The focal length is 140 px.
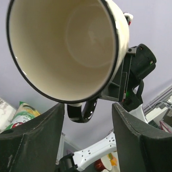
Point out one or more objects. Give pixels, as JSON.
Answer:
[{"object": "handle", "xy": [82, 112]}]

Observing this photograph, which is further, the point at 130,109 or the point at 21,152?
the point at 130,109

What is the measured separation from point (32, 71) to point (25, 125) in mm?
58

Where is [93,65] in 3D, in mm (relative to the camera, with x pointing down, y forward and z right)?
(-24, 167, 9)

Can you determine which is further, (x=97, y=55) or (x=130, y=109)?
(x=130, y=109)

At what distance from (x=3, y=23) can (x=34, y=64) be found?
617mm

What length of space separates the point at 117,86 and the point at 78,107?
0.110m

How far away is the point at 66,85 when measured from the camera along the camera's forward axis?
0.139 meters

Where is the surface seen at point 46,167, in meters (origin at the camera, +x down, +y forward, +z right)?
(0.054, 0.093, -0.027)

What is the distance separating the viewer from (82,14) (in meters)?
0.155

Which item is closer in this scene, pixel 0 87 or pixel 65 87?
pixel 65 87

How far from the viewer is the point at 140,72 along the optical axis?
0.303 metres

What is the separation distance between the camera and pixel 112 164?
908 millimetres

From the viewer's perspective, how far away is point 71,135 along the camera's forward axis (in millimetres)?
880

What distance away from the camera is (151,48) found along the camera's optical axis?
0.678 m

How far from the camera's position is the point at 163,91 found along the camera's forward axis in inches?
31.01

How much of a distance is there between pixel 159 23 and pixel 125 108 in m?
0.512

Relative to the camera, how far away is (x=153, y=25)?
0.635 m
